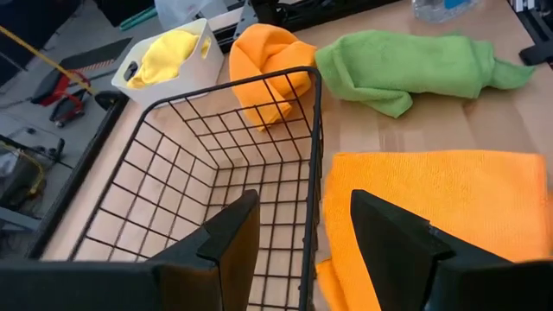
### Is the green towel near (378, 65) found on the right side of the jaws from the camera's view? (Y/N)
Y

### lateral delta fingertips to the basket near (199, 155)
In millimetres, please.
139 to the left

### Would a 200 mm advance of the TCP along its approach vector fall short of the green towel? (Y/N)
Y

### How far must you still advance to be level with the basket near (199, 155)? In millimetres, please. Just the number.
327

